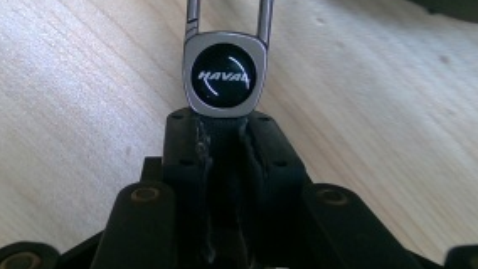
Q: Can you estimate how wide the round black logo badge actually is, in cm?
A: 1.5 centimetres
